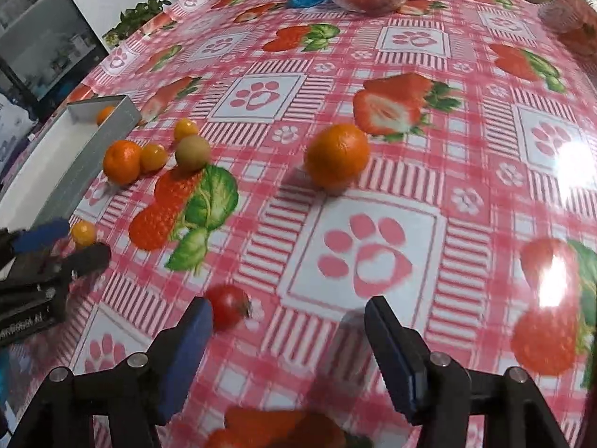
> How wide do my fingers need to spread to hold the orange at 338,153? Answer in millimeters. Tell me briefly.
Something like 31 millimeters.
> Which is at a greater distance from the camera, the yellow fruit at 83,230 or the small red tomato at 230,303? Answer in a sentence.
The yellow fruit sits farther back.
